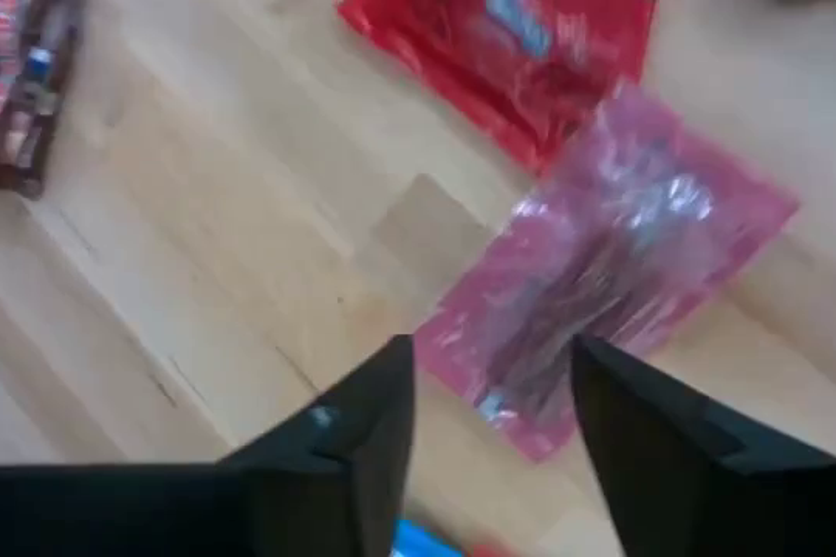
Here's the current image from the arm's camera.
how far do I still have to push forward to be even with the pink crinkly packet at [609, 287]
Something like 5 centimeters.
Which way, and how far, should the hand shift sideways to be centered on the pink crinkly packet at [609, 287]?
Just about 4 centimeters to the right.
